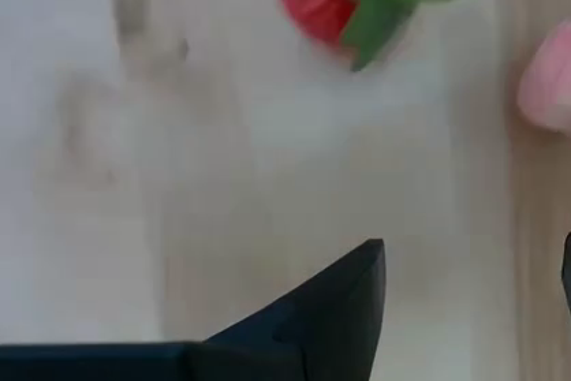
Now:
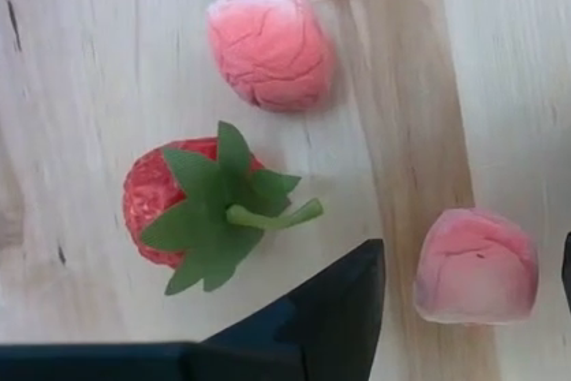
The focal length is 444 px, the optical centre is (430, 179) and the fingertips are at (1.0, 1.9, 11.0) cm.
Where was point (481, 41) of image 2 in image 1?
out of view
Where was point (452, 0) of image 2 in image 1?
out of view
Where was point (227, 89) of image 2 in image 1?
out of view
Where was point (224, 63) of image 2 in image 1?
out of view
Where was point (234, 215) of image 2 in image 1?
out of view
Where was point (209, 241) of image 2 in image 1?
[370, 7]
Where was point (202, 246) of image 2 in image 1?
[365, 9]
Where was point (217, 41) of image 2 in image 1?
out of view
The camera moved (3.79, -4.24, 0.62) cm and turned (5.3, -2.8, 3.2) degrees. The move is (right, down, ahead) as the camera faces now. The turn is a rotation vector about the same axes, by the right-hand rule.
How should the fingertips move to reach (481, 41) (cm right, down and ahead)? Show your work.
Same point in image 1: out of view, so can't triangulate
Estimated depth ≈ 12.4 cm
Right of the camera = (x - centre x) × depth / focal length = (481 - 430) × 12.4 / 444 = 1.4 cm
Down from the camera = (y - centre y) × depth / focal length = (41 - 179) × 12.4 / 444 = -3.9 cm
Offset = (right, down, depth) - fingertips = (1.4, -3.9, 12.4) - (1.0, 1.9, 11.0) = (0.4, -5.8, 1.4) cm
Between the fingers? no
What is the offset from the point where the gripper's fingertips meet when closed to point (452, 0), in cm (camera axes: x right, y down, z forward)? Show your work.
Same point in image 1: out of view, so can't triangulate
Estimated depth ≈ 12.4 cm
Right of the camera = (x - centre x) × depth / focal length = (452 - 430) × 12.4 / 444 = 0.6 cm
Down from the camera = (y - centre y) × depth / focal length = (0 - 179) × 12.4 / 444 = -5.0 cm
Offset = (right, down, depth) - fingertips = (0.6, -5.0, 12.4) - (1.0, 1.9, 11.0) = (-0.4, -6.9, 1.4) cm
Between the fingers? no
